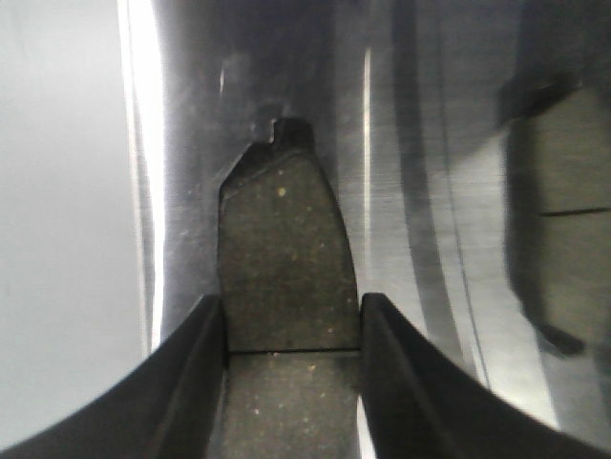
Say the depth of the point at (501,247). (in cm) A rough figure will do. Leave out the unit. 20
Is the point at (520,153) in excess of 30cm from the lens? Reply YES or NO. NO.
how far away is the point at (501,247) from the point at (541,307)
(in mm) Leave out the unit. 29
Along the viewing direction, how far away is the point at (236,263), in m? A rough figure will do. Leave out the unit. 0.11
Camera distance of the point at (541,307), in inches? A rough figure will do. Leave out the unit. 8
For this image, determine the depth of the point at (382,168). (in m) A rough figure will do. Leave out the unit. 0.19
